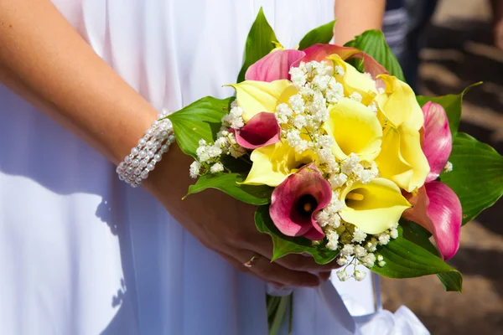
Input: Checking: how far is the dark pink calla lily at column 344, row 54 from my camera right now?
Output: 78.1 centimeters
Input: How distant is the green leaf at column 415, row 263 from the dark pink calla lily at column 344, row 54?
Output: 17.8 centimeters
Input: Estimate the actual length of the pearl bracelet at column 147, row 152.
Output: 6.0 centimeters
